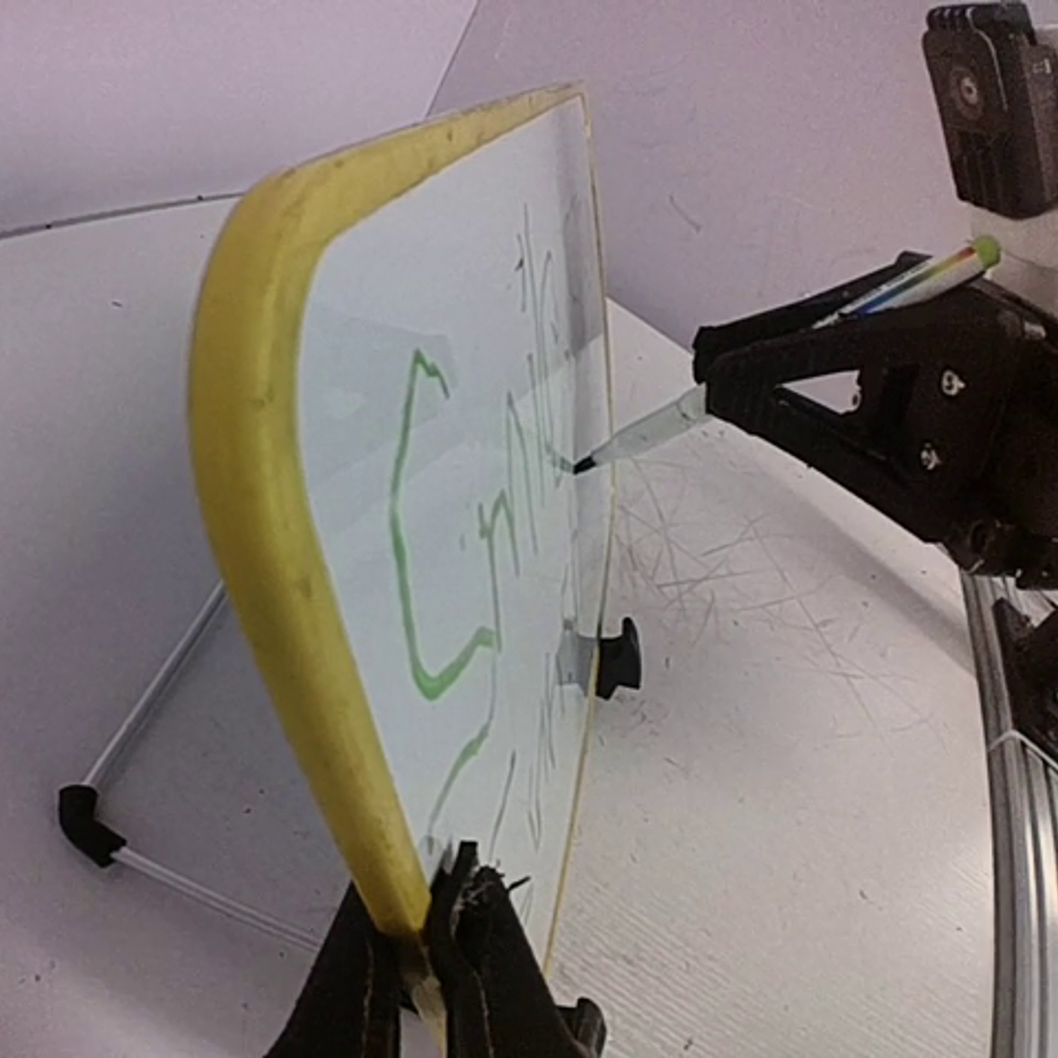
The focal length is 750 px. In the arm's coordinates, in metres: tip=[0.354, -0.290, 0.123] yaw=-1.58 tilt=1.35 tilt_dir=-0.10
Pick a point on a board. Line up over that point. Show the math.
Board: at (397, 358)
Going straight down, the gripper lands at: (433, 895)
Offset right in the picture ≈ -0.026 m
Offset up in the picture ≈ 0.029 m
Picture right, in the arm's axes = (cos(yaw), sin(yaw)) = (cos(-1.58), sin(-1.58)) = (-0.009, -1.000)
Picture up, in the arm's axes = (-sin(yaw), cos(yaw)) = (1.000, -0.009)
Move = offset right × picture right + offset up × picture up = -0.026 × (-0.009, -1.000) + 0.029 × (1.000, -0.009) = (0.029, 0.026) m
New position = tip + move = (0.354, -0.290) + (0.029, 0.026) = (0.383, -0.264) m
Distance to move = √(0.029² + 0.026²) = 0.039 m
Lined up already (within 0.02 m)? 0.039 ≥ 0.02, so no
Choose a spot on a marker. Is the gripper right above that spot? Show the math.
Marker: at (931, 276)
Going straight down, the gripper lands at: (433, 895)
Offset right in the picture ≈ 0.107 m
Offset up in the picture ≈ 0.124 m
Picture right, in the arm's axes = (cos(yaw), sin(yaw)) = (cos(-1.58), sin(-1.58)) = (-0.009, -1.000)
Picture up, in the arm's axes = (-sin(yaw), cos(yaw)) = (1.000, -0.009)
Move = offset right × picture right + offset up × picture up = 0.107 × (-0.009, -1.000) + 0.124 × (1.000, -0.009) = (0.123, -0.108) m
New position = tip + move = (0.354, -0.290) + (0.123, -0.108) = (0.477, -0.398) m
Distance to move = √(0.123² + (-0.108)²) = 0.164 m
Lined up (within 0.02 m)? 0.164 ≥ 0.02, so no
